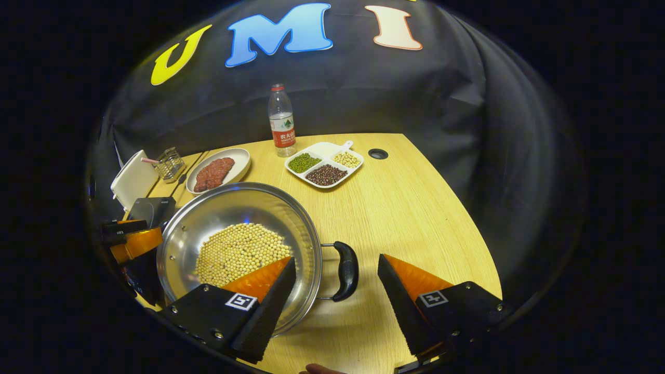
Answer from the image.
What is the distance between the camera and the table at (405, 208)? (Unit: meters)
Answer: 0.292 meters
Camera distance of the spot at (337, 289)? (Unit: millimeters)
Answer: 187 millimeters
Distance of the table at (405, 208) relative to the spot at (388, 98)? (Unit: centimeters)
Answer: 39.7 centimeters
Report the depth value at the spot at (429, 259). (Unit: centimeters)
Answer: 21.0 centimeters
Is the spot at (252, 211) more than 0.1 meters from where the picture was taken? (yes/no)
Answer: yes
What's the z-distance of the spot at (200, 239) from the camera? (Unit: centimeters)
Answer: 22.1 centimeters
